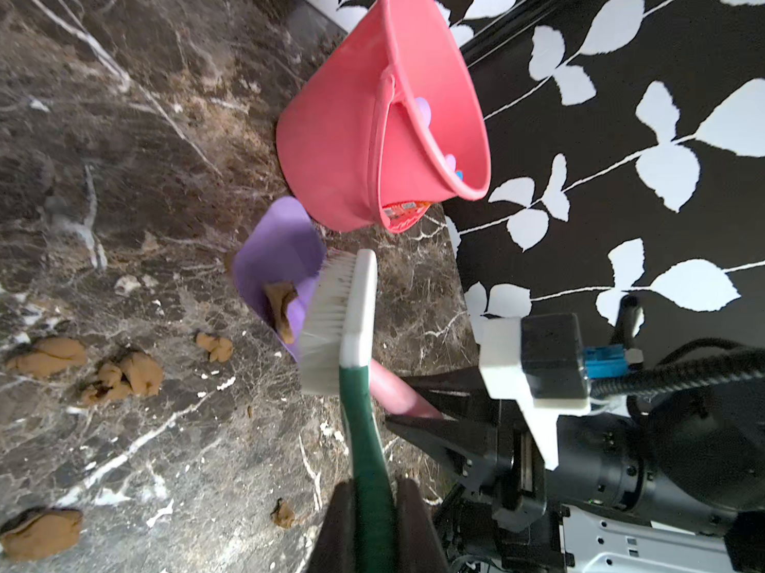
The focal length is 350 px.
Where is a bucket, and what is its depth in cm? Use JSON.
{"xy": [361, 150], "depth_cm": 30.2}
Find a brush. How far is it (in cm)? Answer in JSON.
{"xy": [336, 335], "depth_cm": 13.0}
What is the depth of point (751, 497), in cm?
15.5
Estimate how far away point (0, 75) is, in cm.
21.8
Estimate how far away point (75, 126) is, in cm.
24.4
